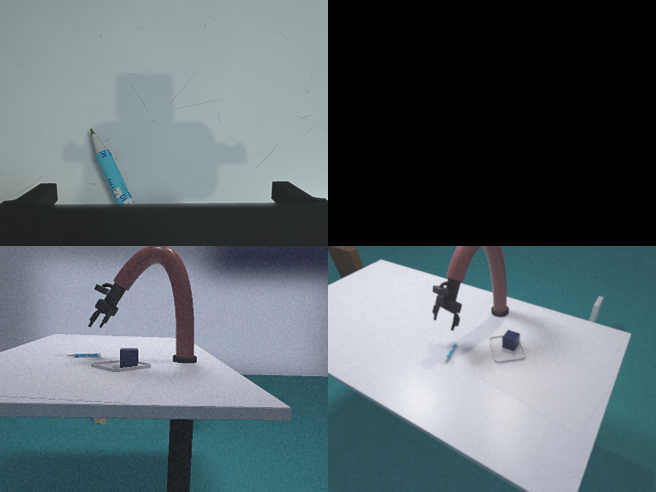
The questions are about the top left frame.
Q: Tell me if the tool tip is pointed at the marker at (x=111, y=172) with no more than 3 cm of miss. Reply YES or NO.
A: NO.
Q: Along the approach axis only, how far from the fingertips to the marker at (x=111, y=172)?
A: 10.0 cm.
